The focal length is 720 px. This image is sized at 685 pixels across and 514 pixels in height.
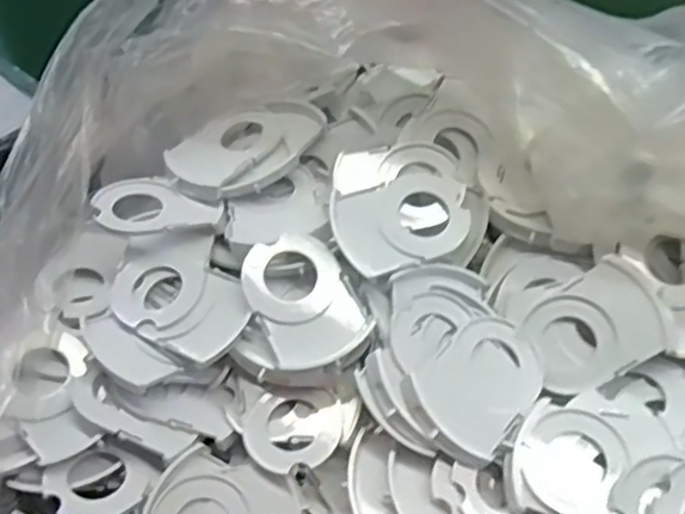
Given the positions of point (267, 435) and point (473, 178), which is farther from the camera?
point (473, 178)

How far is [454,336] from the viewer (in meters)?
0.387

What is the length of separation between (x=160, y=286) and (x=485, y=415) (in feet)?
0.657

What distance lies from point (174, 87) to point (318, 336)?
0.591ft

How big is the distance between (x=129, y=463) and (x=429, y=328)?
179mm

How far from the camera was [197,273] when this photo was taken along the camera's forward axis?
1.392ft

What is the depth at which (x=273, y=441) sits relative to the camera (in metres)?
0.388

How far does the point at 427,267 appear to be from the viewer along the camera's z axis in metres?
0.407

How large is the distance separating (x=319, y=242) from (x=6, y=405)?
18.9 cm

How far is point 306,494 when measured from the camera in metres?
0.395

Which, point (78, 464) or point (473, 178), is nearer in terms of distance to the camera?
point (78, 464)

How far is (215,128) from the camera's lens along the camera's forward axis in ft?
1.550

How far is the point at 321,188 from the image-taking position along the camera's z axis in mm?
448

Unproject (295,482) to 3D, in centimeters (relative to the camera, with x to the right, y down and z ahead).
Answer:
(-2.5, 12.0, 38.5)

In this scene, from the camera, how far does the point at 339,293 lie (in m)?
0.402

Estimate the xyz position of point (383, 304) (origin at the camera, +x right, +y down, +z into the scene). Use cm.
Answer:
(2.3, 2.6, 40.7)

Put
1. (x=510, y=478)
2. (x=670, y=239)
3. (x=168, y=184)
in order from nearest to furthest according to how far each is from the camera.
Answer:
(x=510, y=478) < (x=670, y=239) < (x=168, y=184)

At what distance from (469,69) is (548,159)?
0.241ft

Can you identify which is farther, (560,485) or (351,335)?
(560,485)

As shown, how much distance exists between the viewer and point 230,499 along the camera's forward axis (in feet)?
1.259

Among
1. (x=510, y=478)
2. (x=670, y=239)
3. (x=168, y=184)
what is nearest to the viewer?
(x=510, y=478)

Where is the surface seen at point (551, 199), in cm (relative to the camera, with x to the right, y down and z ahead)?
(12.2, -3.4, 42.3)

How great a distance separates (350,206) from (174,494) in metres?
0.184
